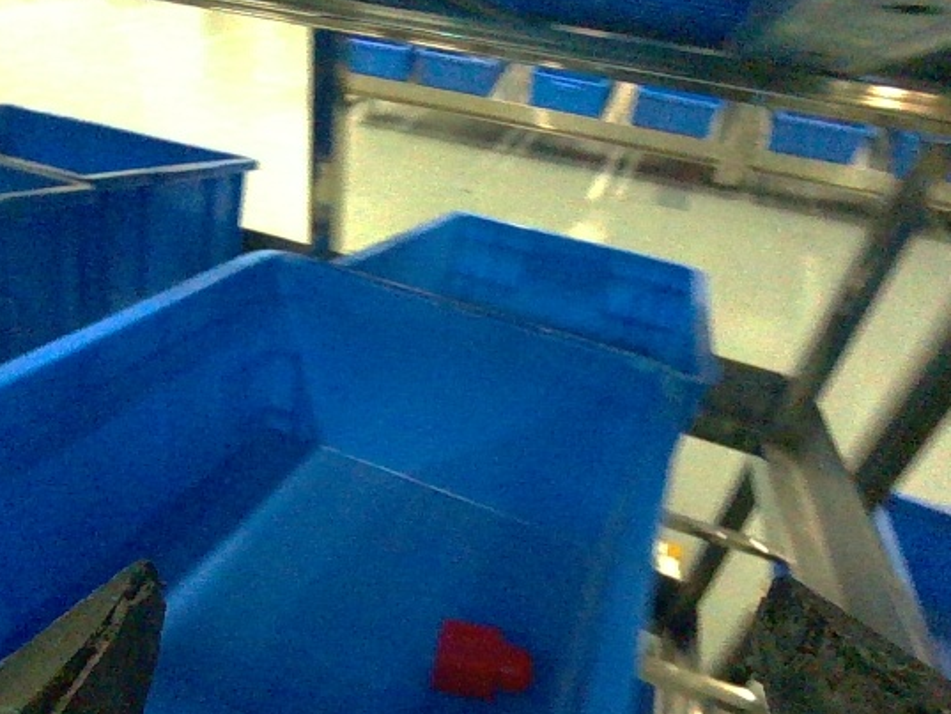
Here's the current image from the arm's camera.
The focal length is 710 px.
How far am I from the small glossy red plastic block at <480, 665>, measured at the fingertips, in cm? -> Close to 33.7 cm.
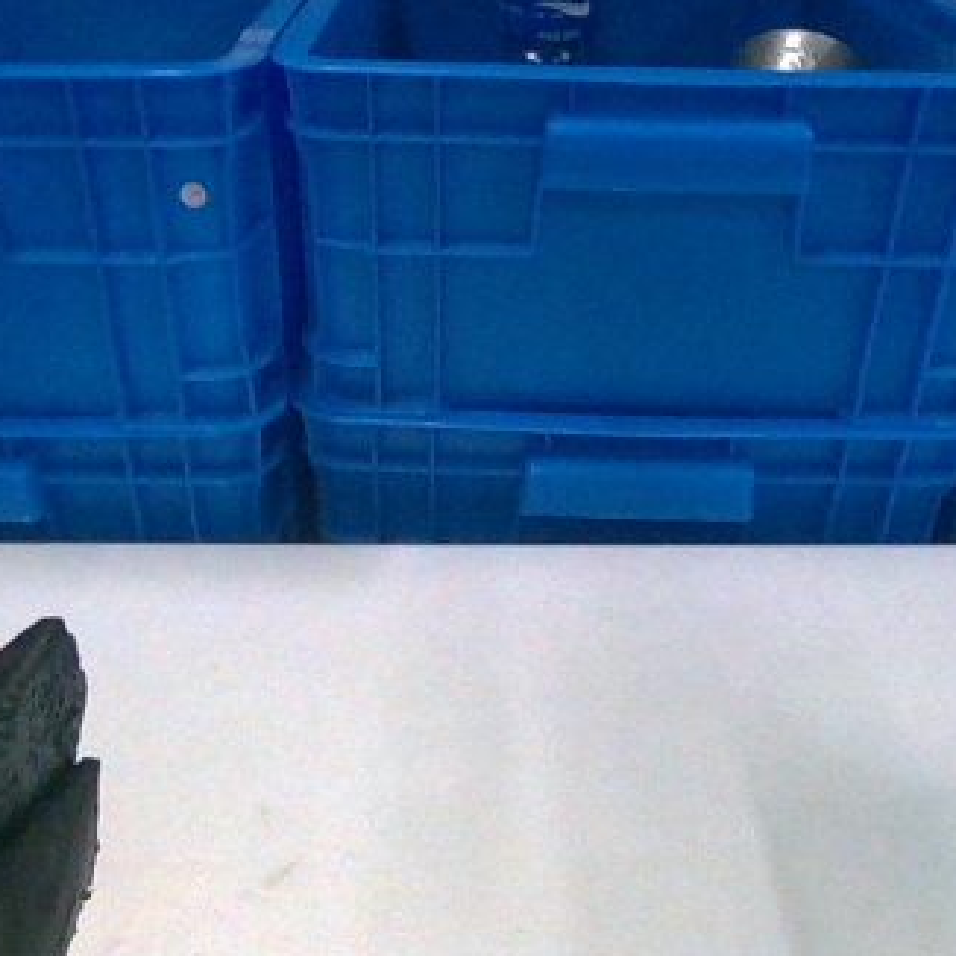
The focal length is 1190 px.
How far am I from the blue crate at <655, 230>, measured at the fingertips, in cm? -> Close to 40.1 cm.
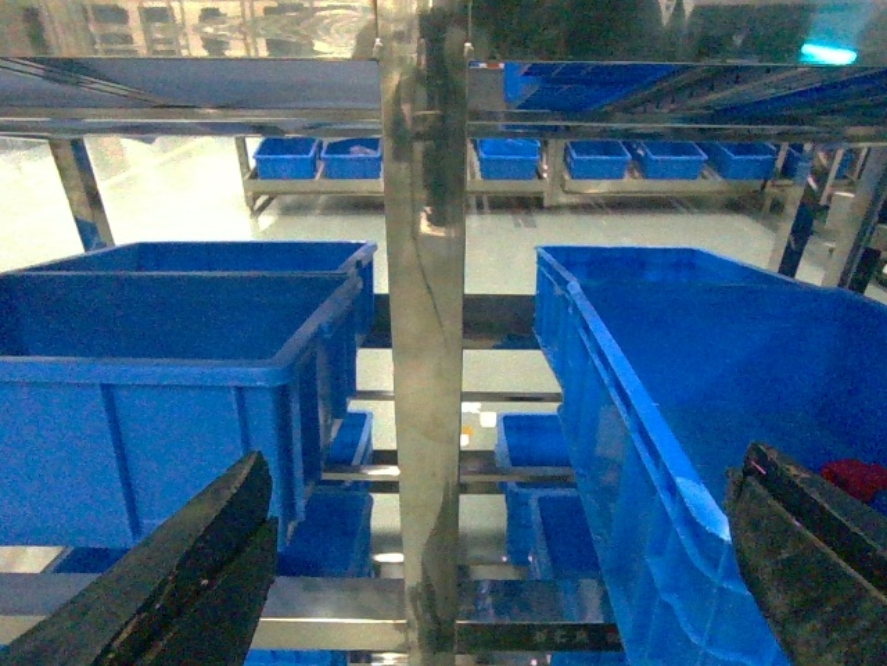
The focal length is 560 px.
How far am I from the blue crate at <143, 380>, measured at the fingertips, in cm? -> Close to 38.5 cm.
